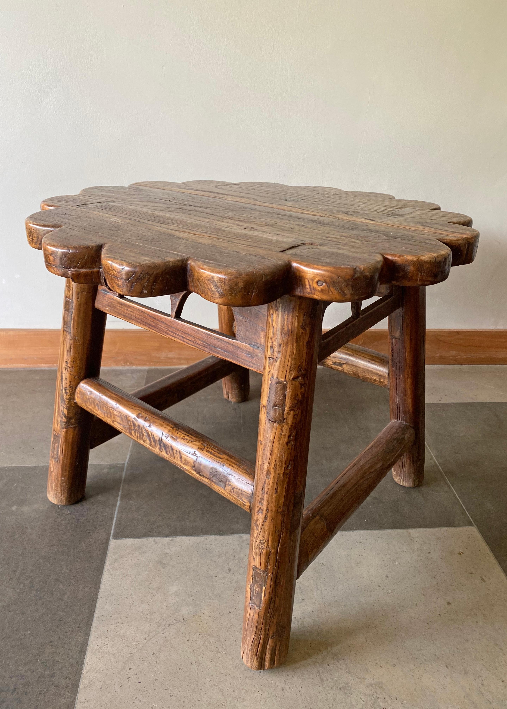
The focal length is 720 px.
the stool leg at (x=281, y=477) maximum length: 46.0cm
the stool leg at (x=281, y=477) width: 6.0cm
